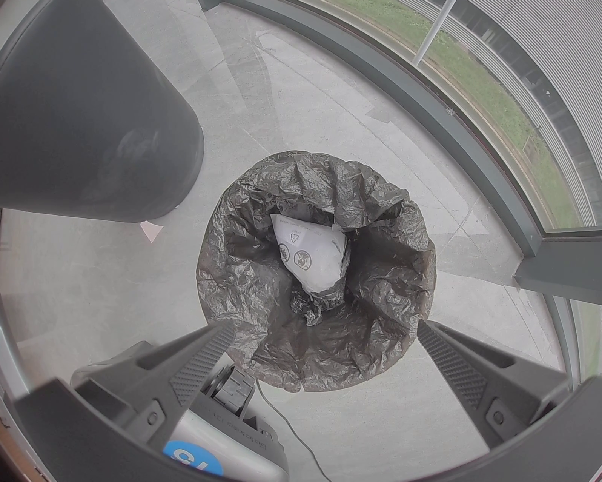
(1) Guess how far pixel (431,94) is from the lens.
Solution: 33.0 centimetres
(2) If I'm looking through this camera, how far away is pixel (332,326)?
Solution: 25.5 centimetres
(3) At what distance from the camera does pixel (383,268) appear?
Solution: 20.1 centimetres
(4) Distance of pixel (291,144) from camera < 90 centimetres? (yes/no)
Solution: yes
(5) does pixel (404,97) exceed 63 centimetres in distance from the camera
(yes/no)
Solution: no
